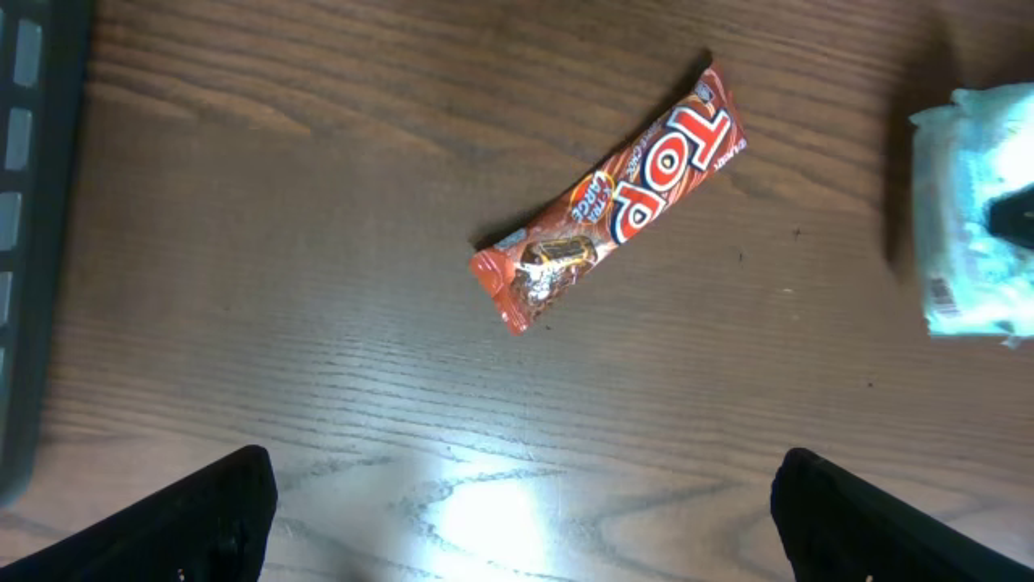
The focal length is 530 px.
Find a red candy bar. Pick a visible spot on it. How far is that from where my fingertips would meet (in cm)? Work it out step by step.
Where the fingertips would meet: at (516, 478), depth ≈ 9.5 cm
Red candy bar: at (543, 257), depth ≈ 28.2 cm
Forward = object depth - fingertip depth = 28.2 - 9.5 = 18.7 cm
Right of the fingertips ≈ 1.3 cm
Down from the fingertips ≈ -5.2 cm
Total distance = √(forward² + right² + down²) = √(18.7² + 1.3² + (-5.2)²) = 19.5 cm
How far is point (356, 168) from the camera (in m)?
0.29
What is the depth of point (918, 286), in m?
0.33
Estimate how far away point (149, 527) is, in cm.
6.6
